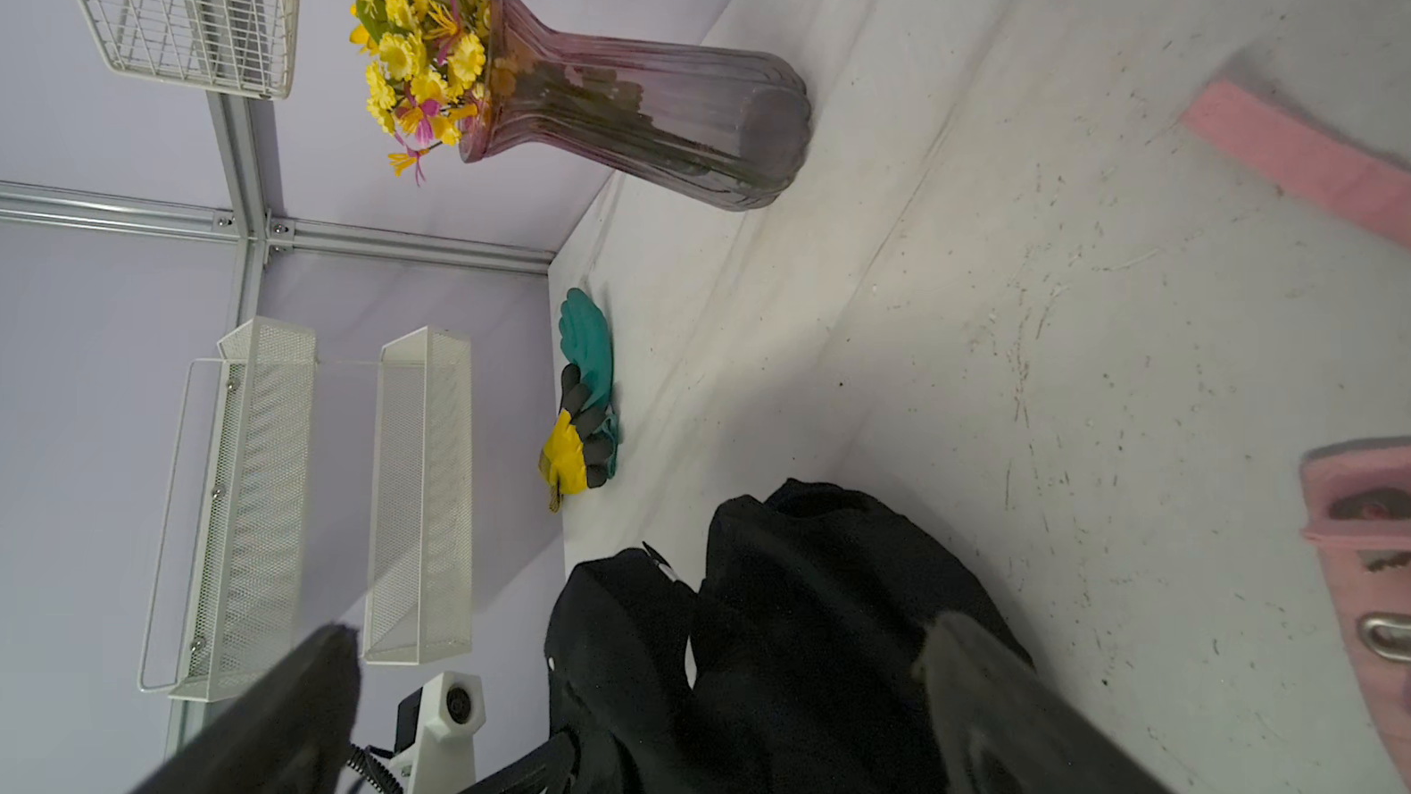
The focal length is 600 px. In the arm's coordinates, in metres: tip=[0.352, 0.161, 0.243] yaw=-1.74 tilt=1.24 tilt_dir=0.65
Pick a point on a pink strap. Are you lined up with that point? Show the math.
Pink strap: pixel (1297, 149)
Spot straight below the gripper: (1297, 568)
Offset right in the image: about 0.025 m
Offset up in the image: about 0.122 m
Image right, in the arm's axes = (cos(yaw), sin(yaw)) = (cos(-1.74), sin(-1.74)) = (-0.168, -0.986)
Image up, in the arm's axes = (-sin(yaw), cos(yaw)) = (0.986, -0.168)
Move = offset right * image right + offset up * image up = 0.025 * (-0.168, -0.986) + 0.122 * (0.986, -0.168) = (0.116, -0.045) m
Target = tip + move = (0.352, 0.161) + (0.116, -0.045) = (0.468, 0.116) m
Distance to move = sqrt(0.116^2 + (-0.045)^2) = 0.124 m
Lined up (within 0.02 m)? 0.124 >= 0.02, so no
